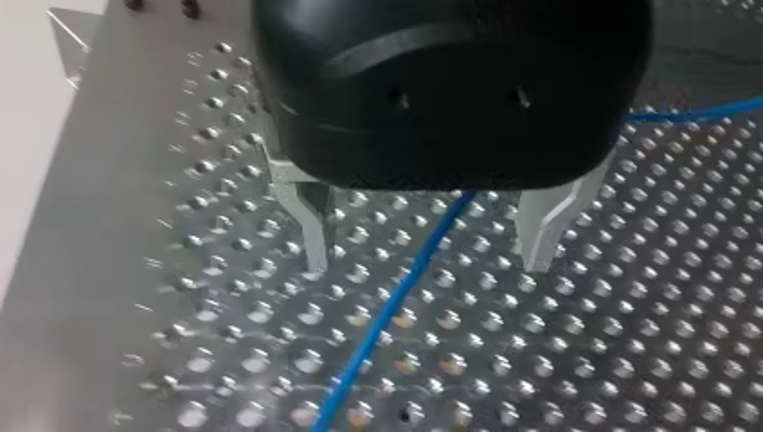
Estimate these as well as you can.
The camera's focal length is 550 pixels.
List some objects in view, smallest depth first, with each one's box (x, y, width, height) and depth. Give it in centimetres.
metal bracket: [47, 7, 54, 81]; 29.3 cm
blue cable: [624, 97, 139, 25]; 36.6 cm

